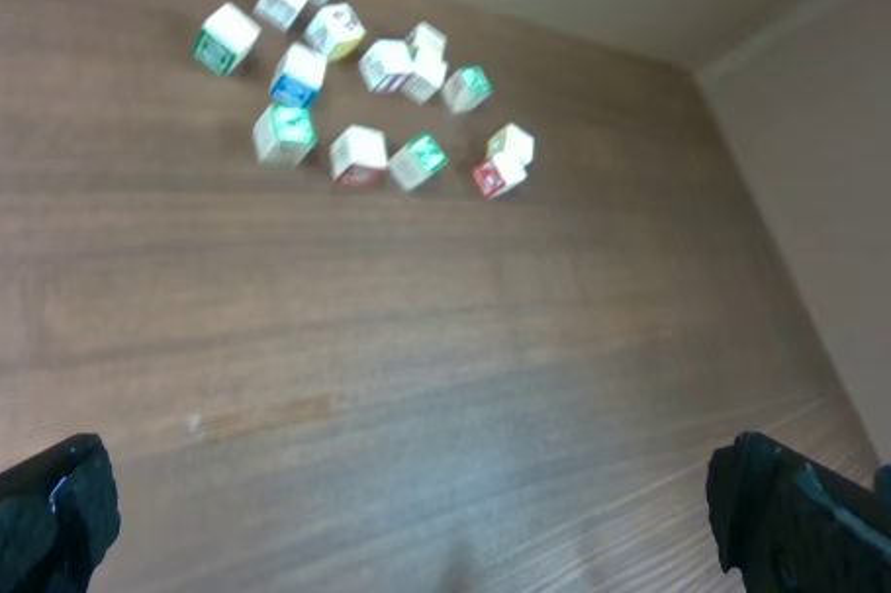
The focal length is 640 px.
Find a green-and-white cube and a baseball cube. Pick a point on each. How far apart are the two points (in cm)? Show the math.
Green-and-white cube: pixel (284, 134), depth ≈ 42.8 cm
Baseball cube: pixel (232, 32), depth ≈ 43.5 cm
Difference in the image plane ≈ 8.1 cm
Depth difference = 43.5 - 42.8 = 0.7 cm
Total distance = sqrt(difference in the image plane^2 + depth difference^2) = sqrt(8.1^2 + 0.7^2) = 8.1 cm
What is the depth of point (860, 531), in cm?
6.6
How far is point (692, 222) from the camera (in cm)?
78.3
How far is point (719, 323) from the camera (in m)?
0.72
